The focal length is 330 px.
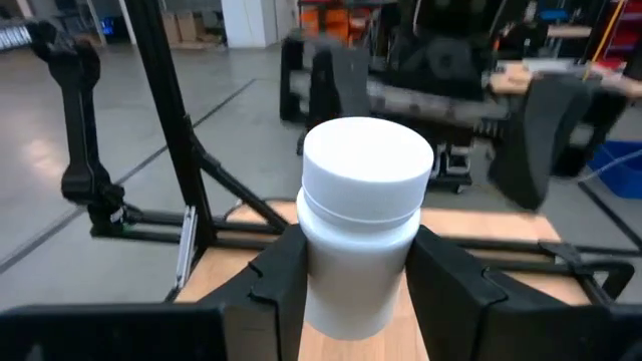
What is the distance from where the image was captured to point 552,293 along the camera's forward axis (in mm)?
571

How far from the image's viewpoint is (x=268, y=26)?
585.8cm

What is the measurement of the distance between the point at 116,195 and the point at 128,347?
0.808 m

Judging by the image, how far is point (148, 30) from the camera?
47.5cm

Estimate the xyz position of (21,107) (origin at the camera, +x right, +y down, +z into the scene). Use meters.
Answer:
(-4.034, -1.002, 4.317)

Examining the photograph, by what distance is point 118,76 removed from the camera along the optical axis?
17.309 feet

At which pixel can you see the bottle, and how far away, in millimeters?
(363,226), 87 millimeters

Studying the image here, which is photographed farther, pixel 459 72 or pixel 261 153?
pixel 261 153

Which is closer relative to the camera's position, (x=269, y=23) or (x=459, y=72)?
(x=459, y=72)

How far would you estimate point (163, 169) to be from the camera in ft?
9.494

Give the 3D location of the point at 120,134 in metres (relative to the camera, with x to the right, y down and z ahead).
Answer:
(-2.207, -0.521, 3.535)

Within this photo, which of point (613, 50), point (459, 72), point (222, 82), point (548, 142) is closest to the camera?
point (548, 142)

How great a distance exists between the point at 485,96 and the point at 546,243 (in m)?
0.602

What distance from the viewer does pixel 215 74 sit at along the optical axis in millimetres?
5285

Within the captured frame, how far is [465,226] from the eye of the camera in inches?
28.50

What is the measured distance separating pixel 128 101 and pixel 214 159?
15.731 feet

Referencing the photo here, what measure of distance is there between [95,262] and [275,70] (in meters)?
4.211

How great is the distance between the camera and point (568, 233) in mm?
2039
